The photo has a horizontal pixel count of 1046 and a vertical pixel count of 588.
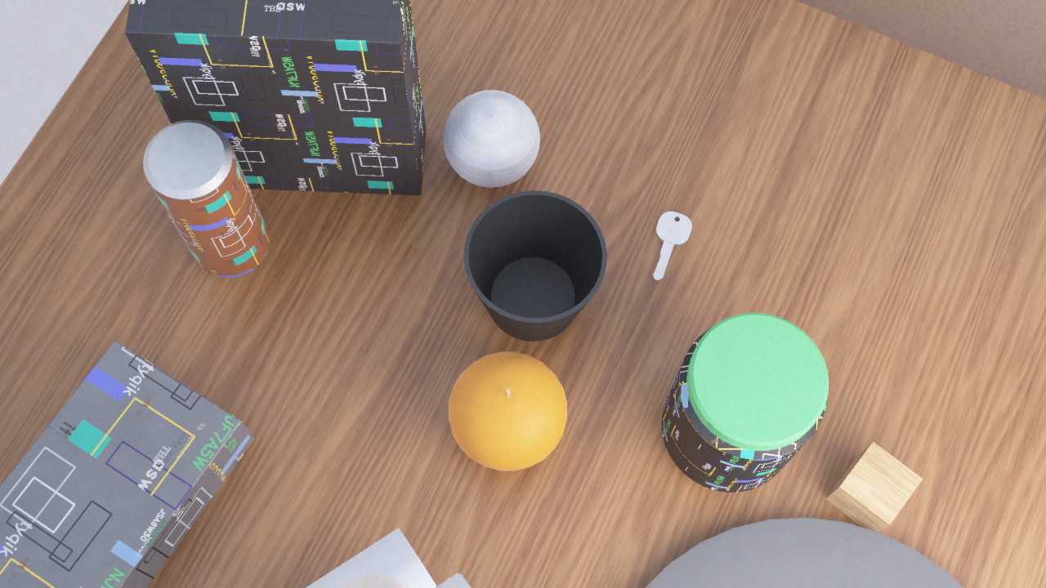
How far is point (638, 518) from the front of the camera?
2.654ft

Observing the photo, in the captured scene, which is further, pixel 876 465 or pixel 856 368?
pixel 856 368

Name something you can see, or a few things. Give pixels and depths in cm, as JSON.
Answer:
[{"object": "can", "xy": [207, 197], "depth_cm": 74.7}, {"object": "jar", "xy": [744, 402], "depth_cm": 71.7}]

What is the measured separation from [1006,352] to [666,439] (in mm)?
245

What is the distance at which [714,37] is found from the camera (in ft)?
3.078

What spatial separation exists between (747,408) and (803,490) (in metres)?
0.131

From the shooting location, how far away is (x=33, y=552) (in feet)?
2.462

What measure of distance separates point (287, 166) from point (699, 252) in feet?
0.950

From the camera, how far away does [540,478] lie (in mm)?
817

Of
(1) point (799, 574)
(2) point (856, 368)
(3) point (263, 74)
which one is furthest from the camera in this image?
(2) point (856, 368)

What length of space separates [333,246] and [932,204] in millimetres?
424

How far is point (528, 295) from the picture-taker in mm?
858

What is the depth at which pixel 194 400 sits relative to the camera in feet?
2.576

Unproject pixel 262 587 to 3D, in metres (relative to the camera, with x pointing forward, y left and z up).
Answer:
(0.790, 0.163, -0.184)

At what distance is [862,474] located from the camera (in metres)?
0.783

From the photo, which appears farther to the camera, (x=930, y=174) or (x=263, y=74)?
(x=930, y=174)

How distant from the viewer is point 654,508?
2.662 ft

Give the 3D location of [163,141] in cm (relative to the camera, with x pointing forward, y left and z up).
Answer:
(75.1, 21.5, 9.1)
